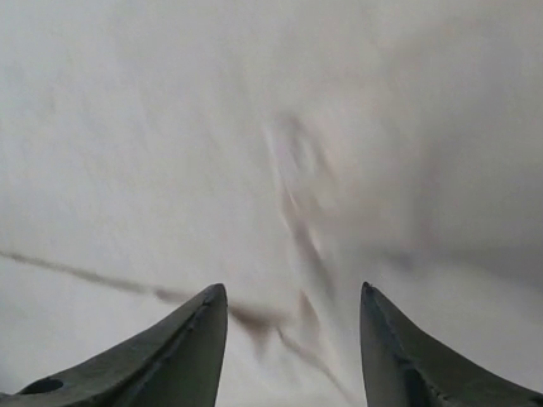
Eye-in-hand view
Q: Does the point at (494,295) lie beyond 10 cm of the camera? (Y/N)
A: Y
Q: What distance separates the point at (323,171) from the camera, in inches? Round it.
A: 7 in
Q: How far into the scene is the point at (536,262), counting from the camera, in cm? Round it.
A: 15 cm
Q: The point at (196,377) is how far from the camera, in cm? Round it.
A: 11 cm
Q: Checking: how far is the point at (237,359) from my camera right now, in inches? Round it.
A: 9 in
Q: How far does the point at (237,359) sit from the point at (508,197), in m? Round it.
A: 0.14 m
